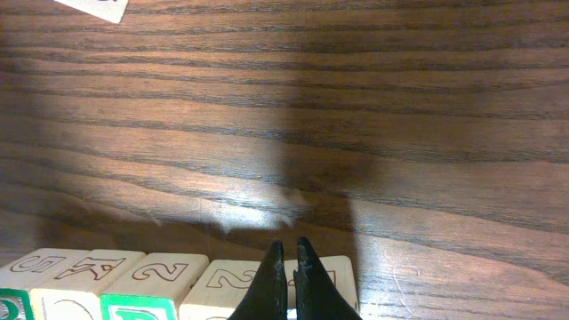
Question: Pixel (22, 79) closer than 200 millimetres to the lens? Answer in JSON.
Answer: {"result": true}

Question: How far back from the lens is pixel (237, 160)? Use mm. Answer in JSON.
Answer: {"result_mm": 117}

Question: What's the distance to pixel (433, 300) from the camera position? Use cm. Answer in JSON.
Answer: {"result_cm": 11.4}

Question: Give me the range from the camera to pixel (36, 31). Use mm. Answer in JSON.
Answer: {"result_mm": 122}

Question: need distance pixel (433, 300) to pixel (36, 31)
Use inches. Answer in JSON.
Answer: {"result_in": 7.8}

